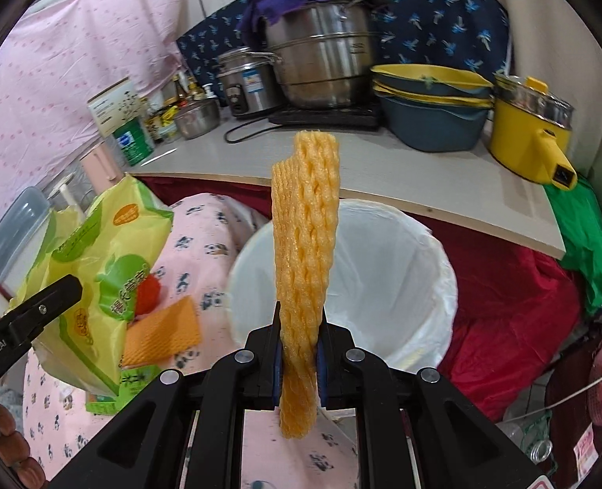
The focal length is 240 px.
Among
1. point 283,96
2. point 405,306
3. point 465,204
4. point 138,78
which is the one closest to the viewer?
point 465,204

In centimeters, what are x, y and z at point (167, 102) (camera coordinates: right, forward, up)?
(-67.7, 94.7, 72.9)

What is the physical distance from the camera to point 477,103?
26.0 centimetres

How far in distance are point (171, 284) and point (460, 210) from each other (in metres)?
0.405

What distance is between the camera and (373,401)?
54 mm

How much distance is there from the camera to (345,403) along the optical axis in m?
0.063

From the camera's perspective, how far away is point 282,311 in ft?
0.297

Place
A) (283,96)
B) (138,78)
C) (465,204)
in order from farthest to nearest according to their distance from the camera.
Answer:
(138,78)
(283,96)
(465,204)

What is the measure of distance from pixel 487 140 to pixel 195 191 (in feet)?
2.486

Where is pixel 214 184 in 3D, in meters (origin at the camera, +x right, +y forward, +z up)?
(-0.209, 0.555, 0.146)

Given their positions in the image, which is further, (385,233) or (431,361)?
(385,233)

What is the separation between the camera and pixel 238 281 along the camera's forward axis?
27.8cm

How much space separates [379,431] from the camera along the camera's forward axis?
44 millimetres

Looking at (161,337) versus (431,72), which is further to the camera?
(431,72)

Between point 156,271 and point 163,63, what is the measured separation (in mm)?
1204

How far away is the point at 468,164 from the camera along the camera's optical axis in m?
0.326

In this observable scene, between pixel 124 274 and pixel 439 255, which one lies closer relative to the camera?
pixel 124 274

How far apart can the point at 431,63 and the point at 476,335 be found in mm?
814

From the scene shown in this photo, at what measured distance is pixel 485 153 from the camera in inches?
13.57

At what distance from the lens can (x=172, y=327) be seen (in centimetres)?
24.3

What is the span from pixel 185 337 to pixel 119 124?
951mm

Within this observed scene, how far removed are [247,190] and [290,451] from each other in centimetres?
49.7

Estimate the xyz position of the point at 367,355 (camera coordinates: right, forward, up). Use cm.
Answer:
(2.2, 7.4, -3.7)
